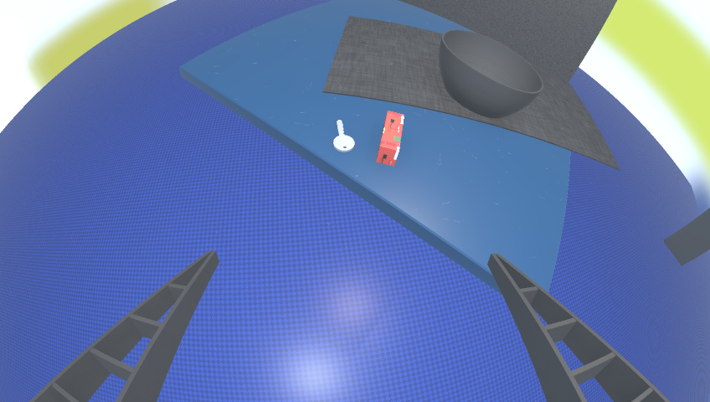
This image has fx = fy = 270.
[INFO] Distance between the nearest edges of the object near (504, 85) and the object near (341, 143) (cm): 19 cm
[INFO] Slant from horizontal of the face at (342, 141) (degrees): 1 degree
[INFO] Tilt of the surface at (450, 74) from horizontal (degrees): 73 degrees
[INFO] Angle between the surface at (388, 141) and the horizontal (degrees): 0 degrees
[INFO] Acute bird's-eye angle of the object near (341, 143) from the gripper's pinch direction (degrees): 89 degrees
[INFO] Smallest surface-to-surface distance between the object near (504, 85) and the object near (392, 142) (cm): 12 cm
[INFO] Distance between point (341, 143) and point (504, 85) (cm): 25 cm
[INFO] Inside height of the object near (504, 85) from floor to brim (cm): 8 cm
